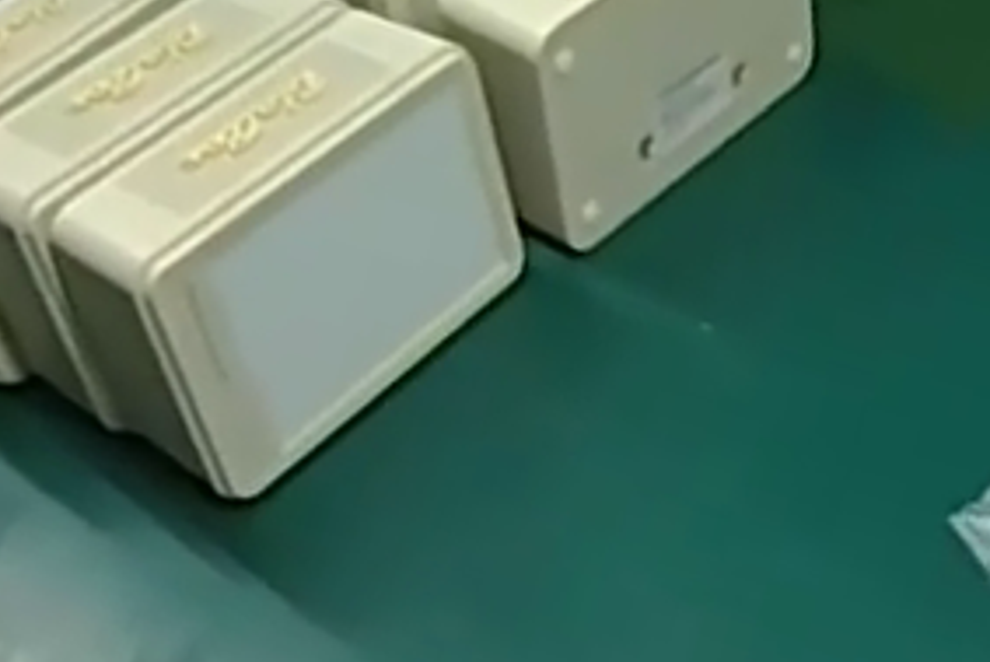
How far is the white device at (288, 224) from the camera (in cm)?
65.1
